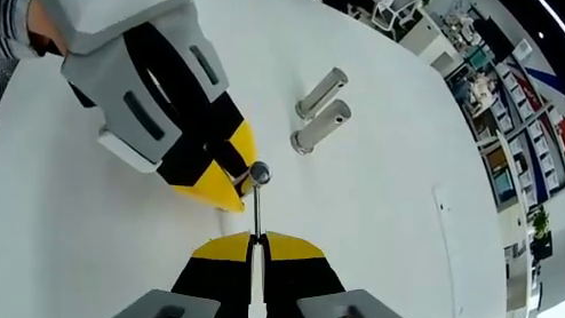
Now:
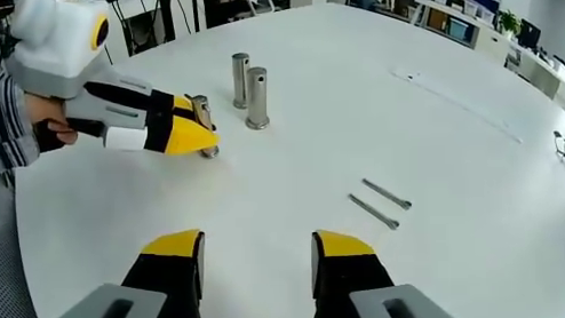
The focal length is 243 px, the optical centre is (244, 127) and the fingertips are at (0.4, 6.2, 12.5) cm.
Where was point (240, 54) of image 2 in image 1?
[341, 72]
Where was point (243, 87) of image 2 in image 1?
[317, 101]
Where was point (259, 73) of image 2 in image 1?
[342, 113]
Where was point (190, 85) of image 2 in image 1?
[275, 50]
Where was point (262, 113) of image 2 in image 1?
[313, 141]
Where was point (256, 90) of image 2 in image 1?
[327, 123]
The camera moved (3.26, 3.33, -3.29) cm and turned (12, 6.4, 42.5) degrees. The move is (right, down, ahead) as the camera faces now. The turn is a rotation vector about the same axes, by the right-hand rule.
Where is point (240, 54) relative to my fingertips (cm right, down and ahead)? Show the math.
In image 1: (341, 72)
Lens distortion: too large to triangulate
Depth ≈ 26.7 cm
Right of the camera ≈ -0.5 cm
Down from the camera ≈ -8.3 cm
From the fingertips = (right, down, depth) - fingertips = (-0.5, -8.3, 26.7) - (0.4, 6.2, 12.5) = (-0.9, -14.5, 14.2) cm
Would the fingertips close on that exact spot? no
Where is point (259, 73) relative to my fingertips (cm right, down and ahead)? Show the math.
In image 1: (342, 113)
Lens distortion: too large to triangulate
Depth ≈ 22.7 cm
Right of the camera = (x - centre x) × depth / focal length = (259 - 244) × 22.7 / 243 = 1.4 cm
Down from the camera = (y - centre y) × depth / focal length = (73 - 127) × 22.7 / 243 = -5.0 cm
From the fingertips = (right, down, depth) - fingertips = (1.4, -5.0, 22.7) - (0.4, 6.2, 12.5) = (1.0, -11.2, 10.2) cm
Would the fingertips close on that exact spot? no
